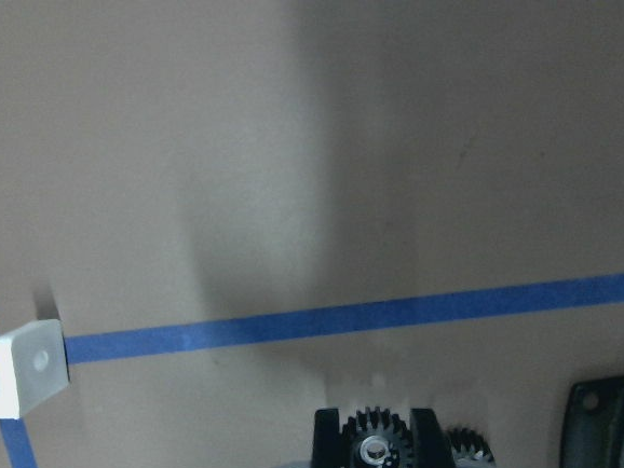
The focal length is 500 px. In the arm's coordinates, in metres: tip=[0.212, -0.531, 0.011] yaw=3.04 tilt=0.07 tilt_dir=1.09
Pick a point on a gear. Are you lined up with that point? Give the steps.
Gear: at (376, 454)
Where the gripper would land: (374, 440)
Gap right in the image ≈ 0.000 m
Gap up in the image ≈ 0.002 m
Image right, in the arm's axes = (cos(yaw), sin(yaw)) = (cos(3.04), sin(3.04)) = (-0.995, 0.101)
Image up, in the arm's axes = (-sin(yaw), cos(yaw)) = (-0.101, -0.995)
Move = gap right × image right + gap up × image up = 0.000 × (-0.995, 0.101) + 0.002 × (-0.101, -0.995) = (0.000, -0.002) m
Target = tip + move = (0.212, -0.531) + (0.000, -0.002) = (0.212, -0.533) m
Distance to move = √(0.000² + (-0.002)²) = 0.002 m
Lined up (within 0.02 m)? 0.002 < 0.02, so yes
